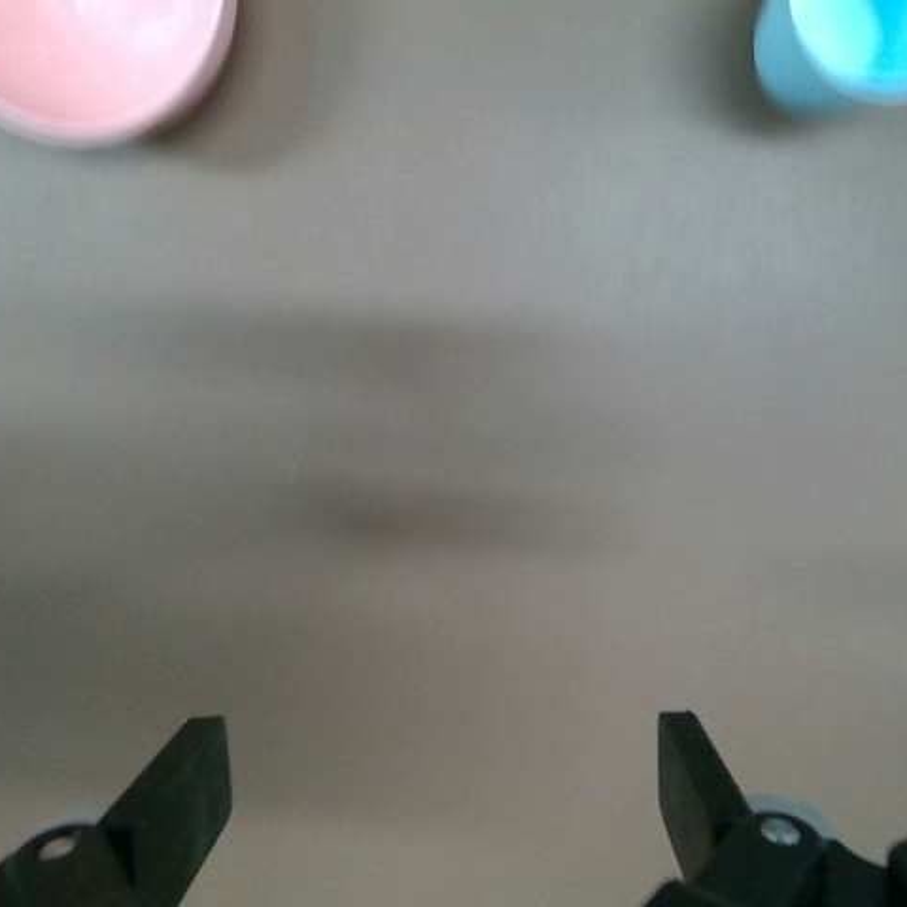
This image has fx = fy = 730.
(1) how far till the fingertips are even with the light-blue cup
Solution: 16.0 centimeters.
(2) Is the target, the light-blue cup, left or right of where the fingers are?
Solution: Right.
